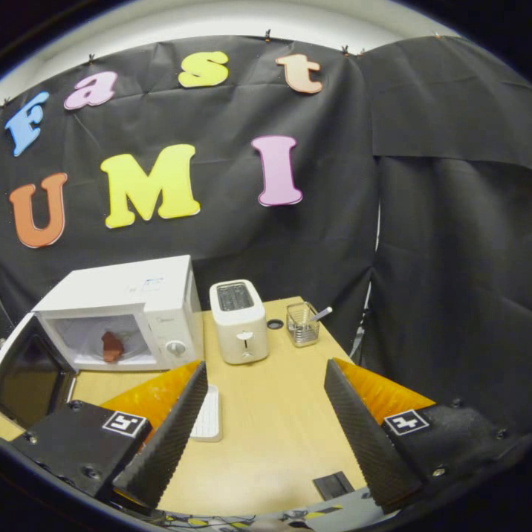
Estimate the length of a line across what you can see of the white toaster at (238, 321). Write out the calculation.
Actual span ~ 12.1 cm
Opposite edges: (215, 326), (265, 316)
Apparent span = sqrt((265 - 215)**2 + (326 - 316)**2) = 51 px
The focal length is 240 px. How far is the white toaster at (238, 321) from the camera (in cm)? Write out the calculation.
Depth = focal length * actual span / apparent span = 240 * 12.1 / 51 = 56.9 cm
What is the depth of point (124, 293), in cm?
48.5
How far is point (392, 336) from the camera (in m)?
1.001
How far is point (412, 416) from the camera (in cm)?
6.2
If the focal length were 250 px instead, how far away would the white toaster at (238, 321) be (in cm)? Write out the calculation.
Depth = focal length * actual span / apparent span = 250 * 12.1 / 51 = 59.3 cm
